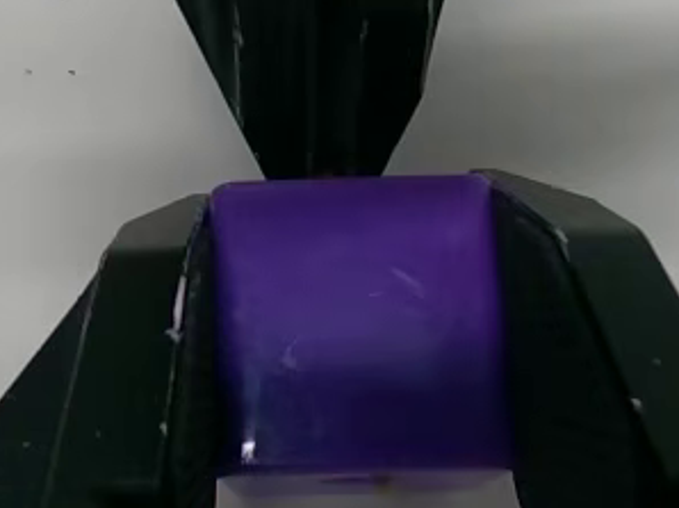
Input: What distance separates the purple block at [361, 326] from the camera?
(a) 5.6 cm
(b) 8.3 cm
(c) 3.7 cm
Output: b
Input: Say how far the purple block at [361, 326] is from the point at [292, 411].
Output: 1.0 cm
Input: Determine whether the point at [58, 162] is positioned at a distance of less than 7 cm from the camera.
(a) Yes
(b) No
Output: b
